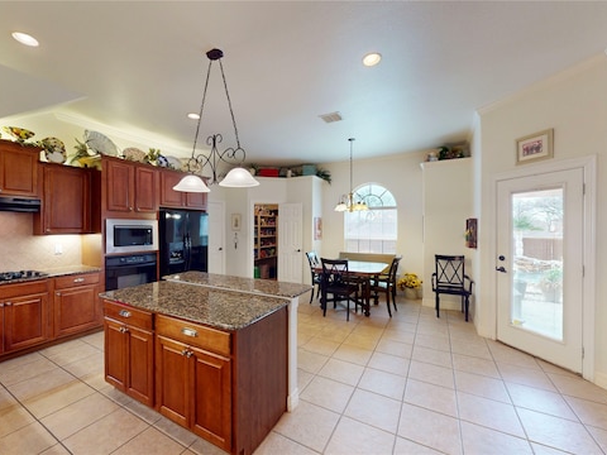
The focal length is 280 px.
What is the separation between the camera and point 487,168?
11.7 feet

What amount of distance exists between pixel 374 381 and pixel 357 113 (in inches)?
120

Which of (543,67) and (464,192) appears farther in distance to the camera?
(464,192)

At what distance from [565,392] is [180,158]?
5.72m

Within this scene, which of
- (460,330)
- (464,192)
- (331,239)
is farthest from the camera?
(331,239)

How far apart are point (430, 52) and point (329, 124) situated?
1.76m

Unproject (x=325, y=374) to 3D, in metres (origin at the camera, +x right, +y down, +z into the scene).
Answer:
(0.20, 1.40, 2.71)

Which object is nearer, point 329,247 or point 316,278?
point 316,278

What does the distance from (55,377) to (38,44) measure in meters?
2.85

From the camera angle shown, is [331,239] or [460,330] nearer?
[460,330]

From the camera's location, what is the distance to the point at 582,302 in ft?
9.07

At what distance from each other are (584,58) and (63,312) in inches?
225

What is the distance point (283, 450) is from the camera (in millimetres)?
1799

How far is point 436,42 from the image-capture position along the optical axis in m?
2.30

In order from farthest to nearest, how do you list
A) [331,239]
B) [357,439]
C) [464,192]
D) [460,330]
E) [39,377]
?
[331,239] → [464,192] → [460,330] → [39,377] → [357,439]

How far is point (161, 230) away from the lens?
13.0ft

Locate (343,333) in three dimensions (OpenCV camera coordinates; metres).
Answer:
(0.51, 1.37, 3.73)

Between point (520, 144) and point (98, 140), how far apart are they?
505 cm

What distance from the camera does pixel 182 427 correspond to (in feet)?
6.40

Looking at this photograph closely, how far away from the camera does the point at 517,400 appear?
93.9 inches

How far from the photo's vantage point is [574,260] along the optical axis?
2.82 m

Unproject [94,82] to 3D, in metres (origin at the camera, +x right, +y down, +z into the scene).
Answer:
(-2.11, -1.45, 2.76)

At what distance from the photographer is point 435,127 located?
4248 millimetres
